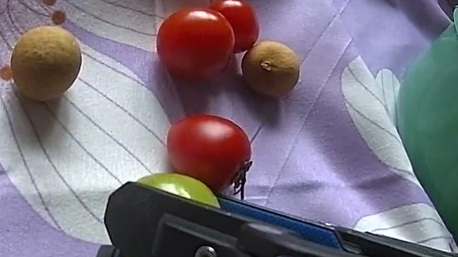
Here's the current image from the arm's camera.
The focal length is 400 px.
Passing an item from the spot of the tan round fruit seen at (46, 56) to the spot of the red tomato seen at (196, 41), which image direction does it move: right or left?
right
Which way should the wrist camera pan, left or right, to bring the tan round fruit seen at (46, 56) to the middle of the image?
left
